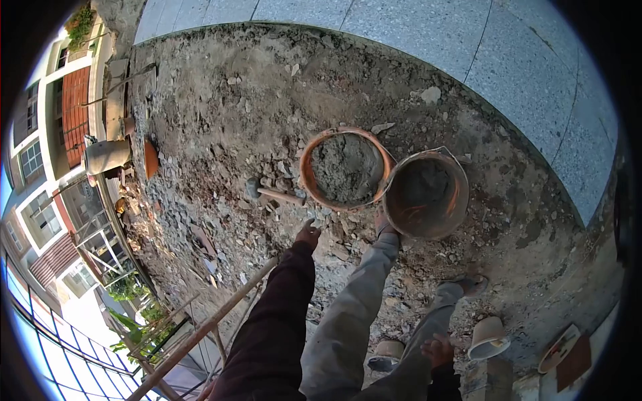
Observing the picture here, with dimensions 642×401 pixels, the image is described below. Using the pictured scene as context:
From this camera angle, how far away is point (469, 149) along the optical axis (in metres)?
0.486

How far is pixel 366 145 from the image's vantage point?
0.518m

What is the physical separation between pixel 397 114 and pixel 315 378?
2.449 feet

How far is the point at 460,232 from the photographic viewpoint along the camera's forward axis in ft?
1.993

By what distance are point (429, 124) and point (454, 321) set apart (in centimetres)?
94.6

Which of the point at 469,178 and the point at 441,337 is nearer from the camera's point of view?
the point at 441,337

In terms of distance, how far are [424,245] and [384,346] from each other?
0.717 metres

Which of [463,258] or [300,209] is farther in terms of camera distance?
[300,209]

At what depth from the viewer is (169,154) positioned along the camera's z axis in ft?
4.161

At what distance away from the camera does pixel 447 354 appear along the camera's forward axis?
33.3 centimetres

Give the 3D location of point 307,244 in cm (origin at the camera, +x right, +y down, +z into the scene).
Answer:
(-2.2, 7.2, 52.1)

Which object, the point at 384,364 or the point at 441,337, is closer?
the point at 441,337

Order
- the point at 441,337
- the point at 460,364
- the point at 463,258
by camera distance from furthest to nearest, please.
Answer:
the point at 460,364, the point at 463,258, the point at 441,337

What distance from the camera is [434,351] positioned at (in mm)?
357

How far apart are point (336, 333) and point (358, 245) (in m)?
0.440

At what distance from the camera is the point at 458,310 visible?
0.735 m

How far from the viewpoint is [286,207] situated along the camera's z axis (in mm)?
923

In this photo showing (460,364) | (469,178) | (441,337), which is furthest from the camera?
(460,364)

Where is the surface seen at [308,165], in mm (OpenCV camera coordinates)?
(-24, -152, 613)

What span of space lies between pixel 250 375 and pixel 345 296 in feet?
1.308

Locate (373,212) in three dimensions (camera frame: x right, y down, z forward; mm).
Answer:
(207, -10, 732)

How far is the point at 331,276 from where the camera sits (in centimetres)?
100.6

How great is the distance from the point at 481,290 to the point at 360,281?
0.597 meters
